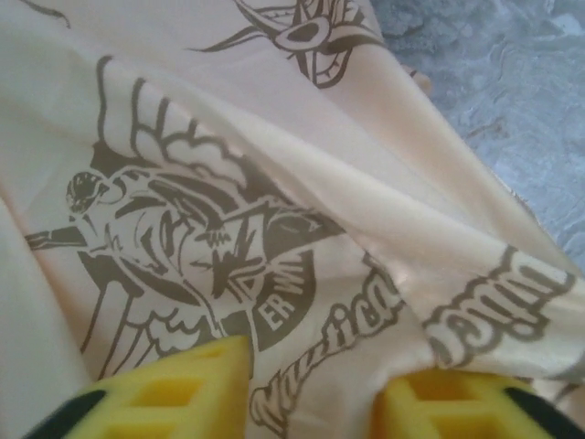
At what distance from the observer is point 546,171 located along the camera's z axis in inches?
8.97

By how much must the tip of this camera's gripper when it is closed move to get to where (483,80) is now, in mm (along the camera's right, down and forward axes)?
(117, -124, 133)

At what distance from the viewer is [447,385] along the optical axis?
0.218 feet

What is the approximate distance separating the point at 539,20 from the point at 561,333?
11.46 inches

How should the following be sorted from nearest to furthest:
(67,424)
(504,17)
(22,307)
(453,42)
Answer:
(67,424), (22,307), (453,42), (504,17)

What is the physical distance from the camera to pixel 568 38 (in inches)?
10.54

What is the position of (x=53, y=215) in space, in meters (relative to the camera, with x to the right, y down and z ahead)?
(-0.074, -0.001, 0.108)

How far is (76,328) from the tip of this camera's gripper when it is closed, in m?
0.07

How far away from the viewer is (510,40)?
0.802 ft

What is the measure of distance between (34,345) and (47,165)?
5.3 cm

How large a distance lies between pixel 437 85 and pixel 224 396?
0.21 m

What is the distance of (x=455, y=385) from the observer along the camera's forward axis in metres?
0.07

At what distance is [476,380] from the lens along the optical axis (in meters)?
0.06

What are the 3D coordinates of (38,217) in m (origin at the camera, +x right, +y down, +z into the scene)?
(-0.079, -0.001, 0.108)

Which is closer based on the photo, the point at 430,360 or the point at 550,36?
the point at 430,360

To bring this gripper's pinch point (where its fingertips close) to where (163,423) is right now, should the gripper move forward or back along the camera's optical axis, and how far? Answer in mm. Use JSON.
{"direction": "back", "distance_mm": 34}

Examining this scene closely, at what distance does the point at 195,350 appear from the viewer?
8.1 cm

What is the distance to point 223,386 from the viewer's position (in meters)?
0.07

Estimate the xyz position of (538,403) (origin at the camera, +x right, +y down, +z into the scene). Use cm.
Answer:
(4.0, 3.1, 5.9)

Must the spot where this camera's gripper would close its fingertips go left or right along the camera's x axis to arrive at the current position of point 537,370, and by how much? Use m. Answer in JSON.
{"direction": "right", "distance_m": 0.040}

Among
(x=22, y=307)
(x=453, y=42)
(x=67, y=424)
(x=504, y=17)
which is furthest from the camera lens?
(x=504, y=17)

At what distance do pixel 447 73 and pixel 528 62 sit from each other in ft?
0.26

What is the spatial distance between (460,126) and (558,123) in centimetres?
9.0

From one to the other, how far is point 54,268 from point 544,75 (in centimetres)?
30.7

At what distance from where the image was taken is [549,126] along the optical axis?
0.24m

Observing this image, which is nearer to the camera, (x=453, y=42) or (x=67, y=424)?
(x=67, y=424)

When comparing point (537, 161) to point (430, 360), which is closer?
point (430, 360)
